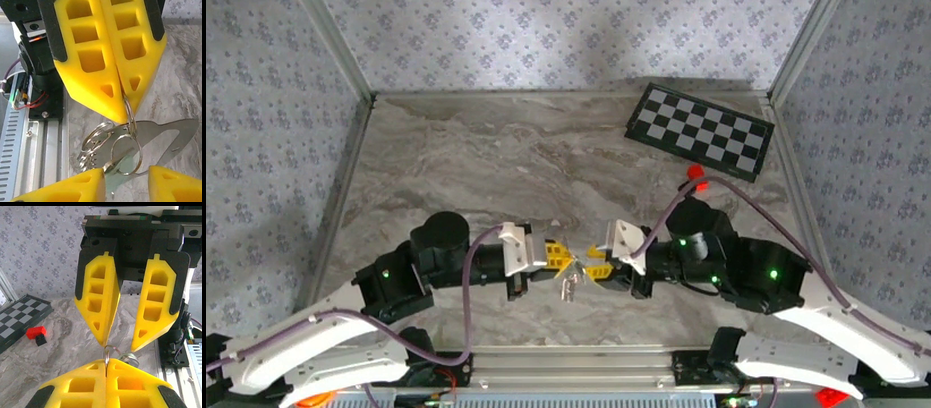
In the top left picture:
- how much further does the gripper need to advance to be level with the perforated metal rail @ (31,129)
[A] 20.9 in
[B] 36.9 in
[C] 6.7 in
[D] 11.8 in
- D
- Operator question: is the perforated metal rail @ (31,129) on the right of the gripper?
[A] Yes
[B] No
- B
